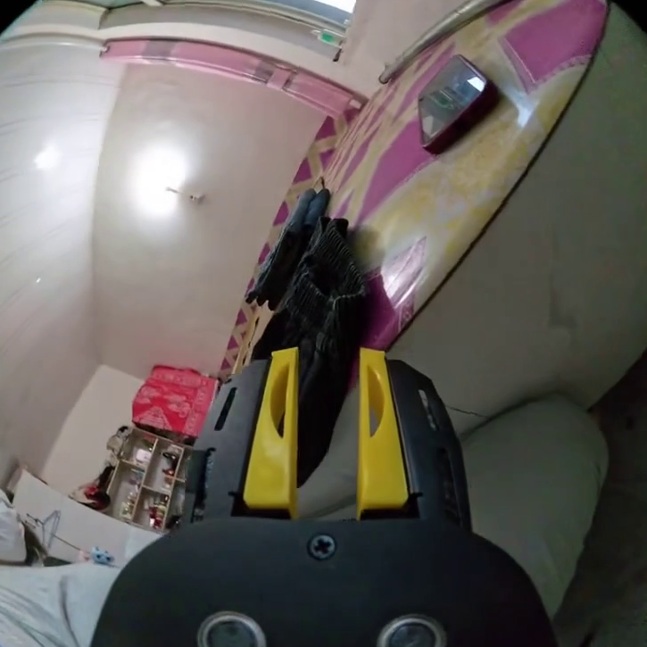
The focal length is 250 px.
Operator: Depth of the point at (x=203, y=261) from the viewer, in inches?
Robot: 101.1 in.
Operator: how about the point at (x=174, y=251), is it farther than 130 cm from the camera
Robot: Yes.
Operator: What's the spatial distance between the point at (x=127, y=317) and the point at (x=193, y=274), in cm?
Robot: 131.7 cm.
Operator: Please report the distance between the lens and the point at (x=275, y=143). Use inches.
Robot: 75.5 in.
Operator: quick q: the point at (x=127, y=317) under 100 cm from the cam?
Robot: No.
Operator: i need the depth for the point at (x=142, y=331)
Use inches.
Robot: 120.3 in.
